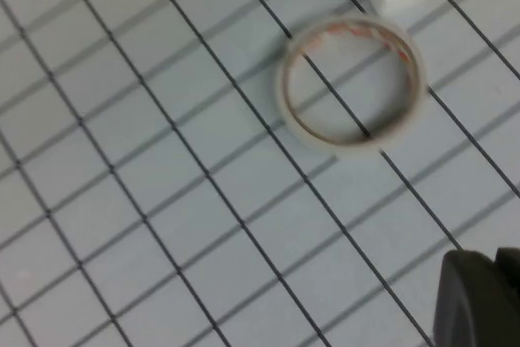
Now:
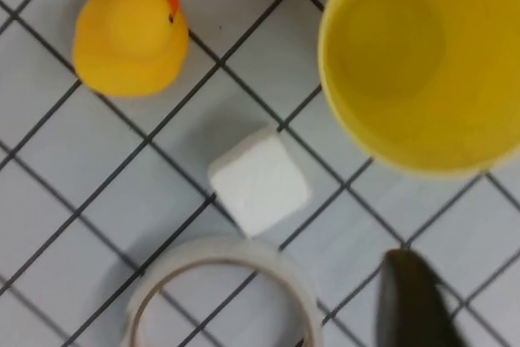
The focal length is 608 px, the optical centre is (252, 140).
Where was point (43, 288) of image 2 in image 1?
[226, 45]
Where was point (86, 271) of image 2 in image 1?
[258, 37]
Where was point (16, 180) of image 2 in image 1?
out of view
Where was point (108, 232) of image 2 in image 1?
[279, 13]
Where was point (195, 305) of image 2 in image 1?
[331, 72]
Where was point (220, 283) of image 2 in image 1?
[352, 59]
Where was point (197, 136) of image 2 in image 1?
out of view
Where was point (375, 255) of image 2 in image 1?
[469, 53]
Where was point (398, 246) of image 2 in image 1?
[487, 49]
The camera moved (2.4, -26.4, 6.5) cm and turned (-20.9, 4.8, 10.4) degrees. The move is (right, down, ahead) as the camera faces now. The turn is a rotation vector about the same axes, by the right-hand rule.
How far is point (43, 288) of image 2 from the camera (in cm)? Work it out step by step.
In image 1: (226, 45)
Lens distortion: small
Corrected for the turn = (226, 45) rotated by (20.9, -4.8, -10.4) degrees = (126, -196)
Disparity in y = -196 − 288 = -484 px
Pixels from centre = -196 − 140 = -336 px
Depth = (focal length × move down − pixels from centre × move ahead) / disparity = (608 × (-26.4) − (-336) × 6.5) / (-484) = (-16051.2 − (-2184)) / (-484) = -13867.2 / (-484) = 28.7 cm
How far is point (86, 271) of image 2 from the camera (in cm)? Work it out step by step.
In image 1: (258, 37)
Lens distortion: small
Corrected for the turn = (258, 37) rotated by (20.9, -4.8, -10.4) degrees = (160, -212)
Disparity in y = -212 − 271 = -483 px
Pixels from centre = -212 − 140 = -352 px
Depth = (focal length × move down − pixels from centre × move ahead) / disparity = (608 × (-26.4) − (-352) × 6.5) / (-483) = (-16051.2 − (-2288)) / (-483) = -13763.2 / (-483) = 28.5 cm
